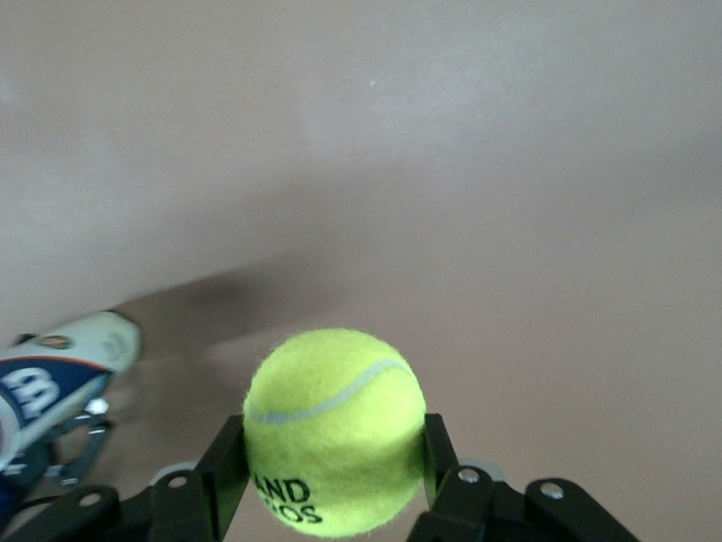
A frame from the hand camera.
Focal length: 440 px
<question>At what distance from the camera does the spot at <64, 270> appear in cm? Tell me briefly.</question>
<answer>The depth is 48.9 centimetres.</answer>
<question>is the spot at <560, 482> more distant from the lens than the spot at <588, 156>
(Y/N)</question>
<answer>N</answer>
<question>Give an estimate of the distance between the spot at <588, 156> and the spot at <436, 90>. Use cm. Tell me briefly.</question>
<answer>Straight line: 17.6 centimetres.</answer>
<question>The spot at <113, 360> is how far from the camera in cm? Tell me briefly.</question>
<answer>45.7 centimetres.</answer>
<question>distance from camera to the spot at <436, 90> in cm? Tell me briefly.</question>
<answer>I'd estimate 43.9 centimetres.</answer>
